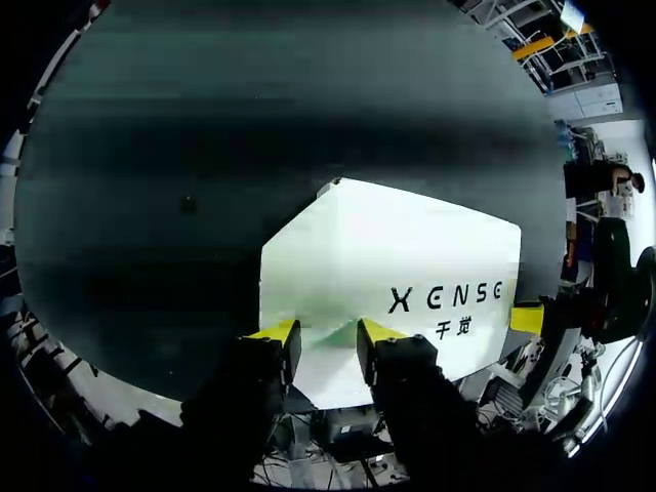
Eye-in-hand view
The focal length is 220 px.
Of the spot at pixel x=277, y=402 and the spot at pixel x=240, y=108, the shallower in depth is the spot at pixel x=277, y=402.
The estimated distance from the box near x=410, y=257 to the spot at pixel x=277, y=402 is 0.10 m.
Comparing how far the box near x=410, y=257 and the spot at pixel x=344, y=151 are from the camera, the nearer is the box near x=410, y=257.
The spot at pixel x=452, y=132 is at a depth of 0.17 m.
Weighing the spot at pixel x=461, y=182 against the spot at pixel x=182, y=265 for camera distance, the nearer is the spot at pixel x=182, y=265.
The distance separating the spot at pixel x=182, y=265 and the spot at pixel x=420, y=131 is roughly 0.22 m.
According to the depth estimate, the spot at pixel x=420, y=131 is 0.16 m from the camera.
